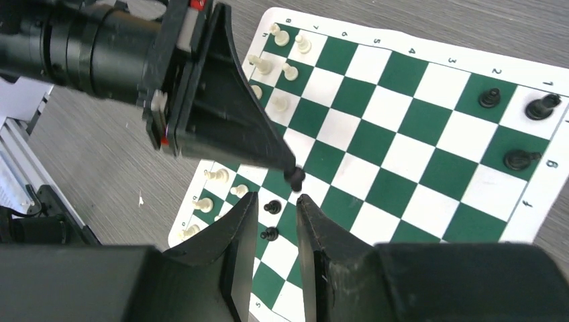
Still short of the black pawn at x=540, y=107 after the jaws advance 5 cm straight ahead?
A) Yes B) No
A)
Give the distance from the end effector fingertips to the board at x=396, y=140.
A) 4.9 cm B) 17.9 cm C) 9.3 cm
B)
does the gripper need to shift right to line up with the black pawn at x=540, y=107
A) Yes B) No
A)
